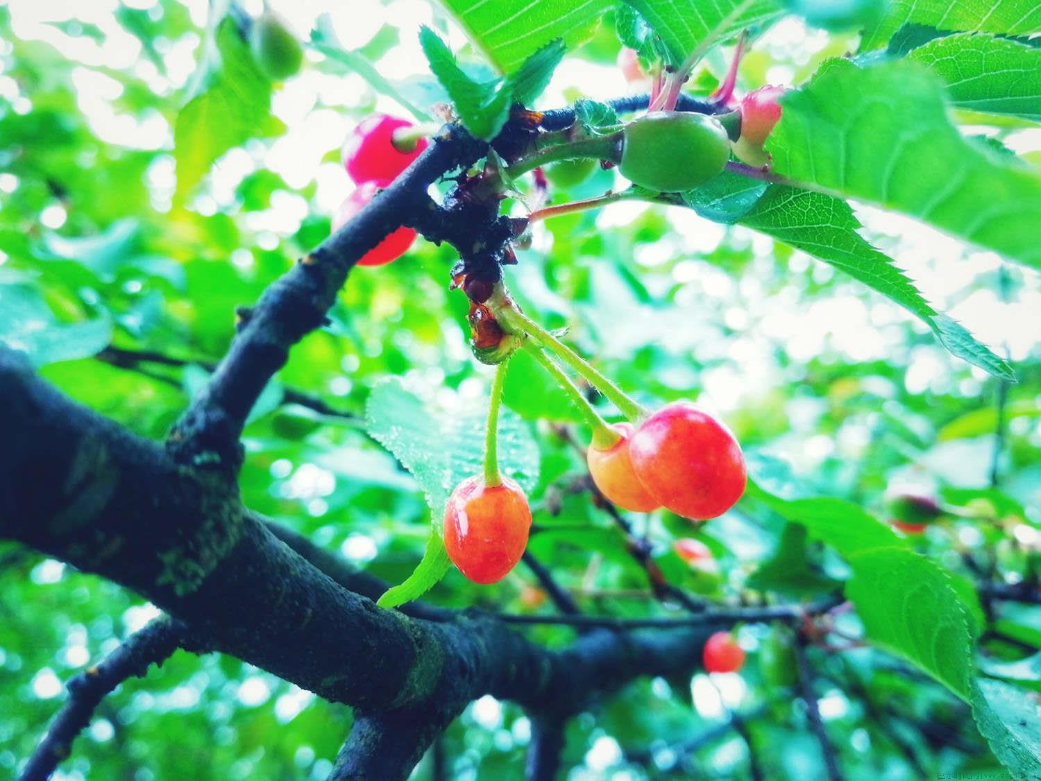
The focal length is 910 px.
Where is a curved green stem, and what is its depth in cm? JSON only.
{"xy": [572, 361], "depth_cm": 11.7}
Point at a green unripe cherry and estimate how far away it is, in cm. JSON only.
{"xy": [674, 151], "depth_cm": 10.2}
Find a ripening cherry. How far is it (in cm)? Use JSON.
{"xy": [688, 462], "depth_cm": 10.6}
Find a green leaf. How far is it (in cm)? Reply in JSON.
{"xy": [858, 260], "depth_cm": 10.9}
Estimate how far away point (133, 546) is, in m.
0.07
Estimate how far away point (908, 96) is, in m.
0.08
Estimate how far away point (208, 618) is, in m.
0.08
